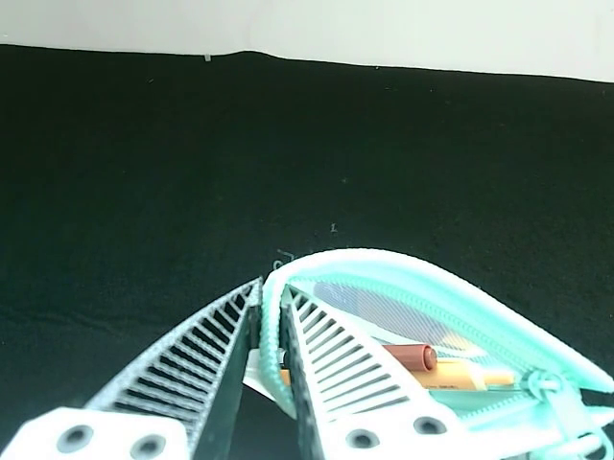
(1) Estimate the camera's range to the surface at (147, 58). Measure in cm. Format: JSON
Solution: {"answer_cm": 38.3}
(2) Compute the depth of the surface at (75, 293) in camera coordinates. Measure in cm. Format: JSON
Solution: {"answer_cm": 30.4}
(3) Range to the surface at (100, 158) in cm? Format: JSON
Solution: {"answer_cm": 34.5}
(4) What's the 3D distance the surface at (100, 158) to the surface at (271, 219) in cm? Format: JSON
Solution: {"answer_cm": 14.7}
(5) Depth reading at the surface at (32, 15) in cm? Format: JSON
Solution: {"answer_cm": 40.2}
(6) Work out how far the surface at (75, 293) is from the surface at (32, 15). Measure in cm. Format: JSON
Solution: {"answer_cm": 28.0}
